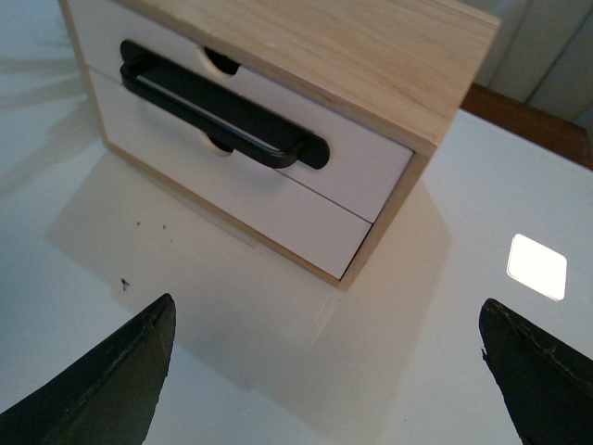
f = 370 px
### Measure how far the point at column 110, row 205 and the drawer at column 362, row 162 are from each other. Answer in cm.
Approx. 30.0 centimetres

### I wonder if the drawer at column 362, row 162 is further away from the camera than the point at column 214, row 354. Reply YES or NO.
NO

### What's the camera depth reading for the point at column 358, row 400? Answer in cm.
Approx. 34.4 centimetres

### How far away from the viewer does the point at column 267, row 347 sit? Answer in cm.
Approx. 35.7 centimetres

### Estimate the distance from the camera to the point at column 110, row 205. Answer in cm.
Approx. 41.7 centimetres

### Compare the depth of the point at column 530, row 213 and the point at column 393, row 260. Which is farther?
The point at column 530, row 213

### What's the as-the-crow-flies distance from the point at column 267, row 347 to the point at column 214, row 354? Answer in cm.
Approx. 5.0 centimetres

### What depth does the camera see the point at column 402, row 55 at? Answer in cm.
Approx. 29.4 centimetres

